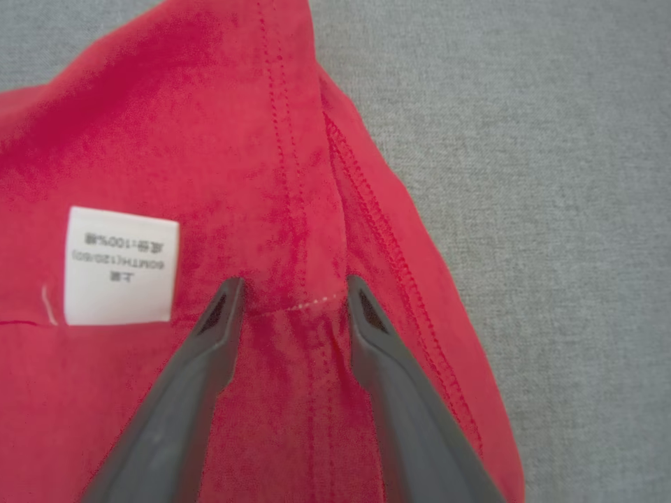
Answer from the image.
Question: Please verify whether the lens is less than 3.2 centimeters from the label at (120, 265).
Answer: No.

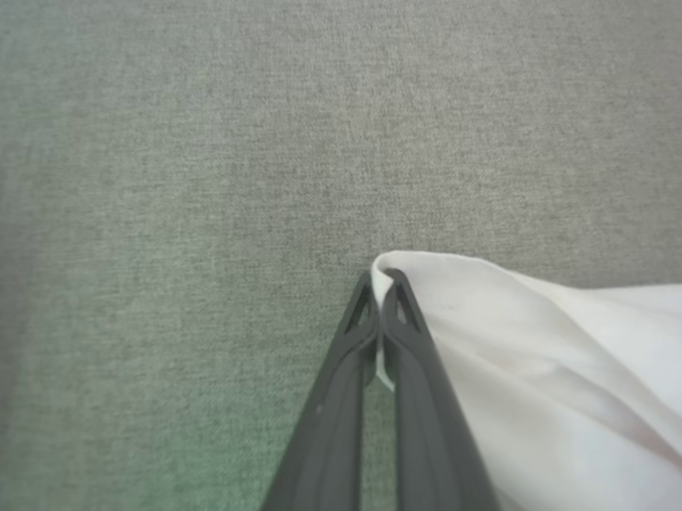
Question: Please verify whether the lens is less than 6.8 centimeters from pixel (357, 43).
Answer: No.

